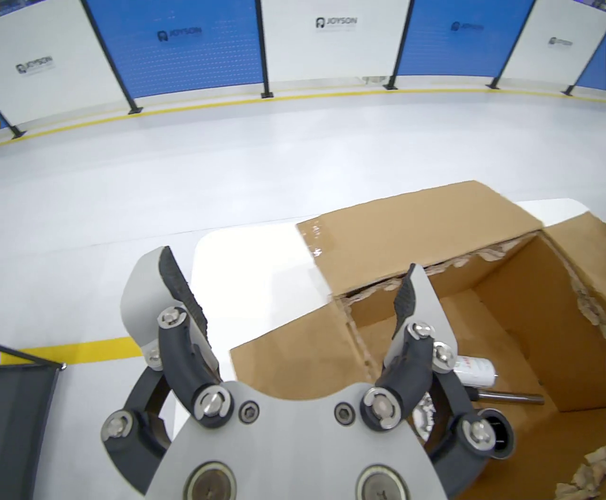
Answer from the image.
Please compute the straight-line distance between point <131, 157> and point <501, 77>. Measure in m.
Roughly 4.301 metres.
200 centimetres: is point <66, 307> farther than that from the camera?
No.
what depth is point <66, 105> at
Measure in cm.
Roughly 216.1 centimetres.
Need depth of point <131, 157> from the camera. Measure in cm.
Roughly 181.8 centimetres.
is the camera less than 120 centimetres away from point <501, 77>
No.
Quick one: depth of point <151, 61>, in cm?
Roughly 200.2 centimetres.
